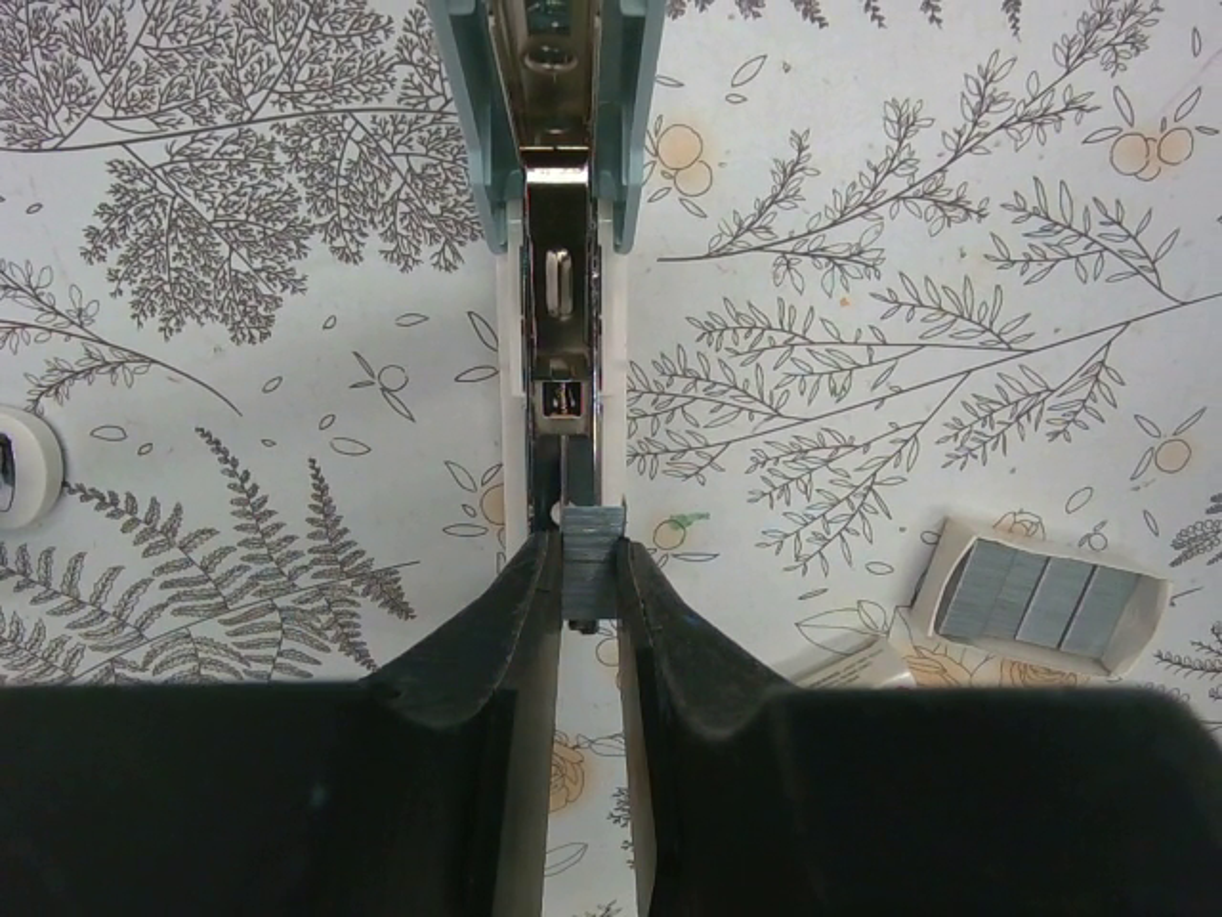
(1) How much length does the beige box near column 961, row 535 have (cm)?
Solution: around 6.1 cm
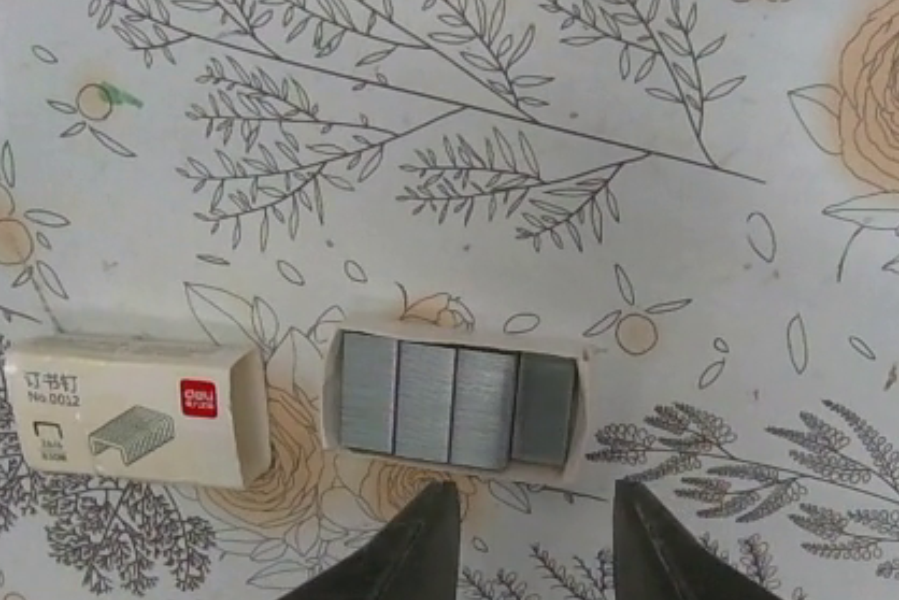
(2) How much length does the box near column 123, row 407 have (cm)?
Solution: around 5.7 cm
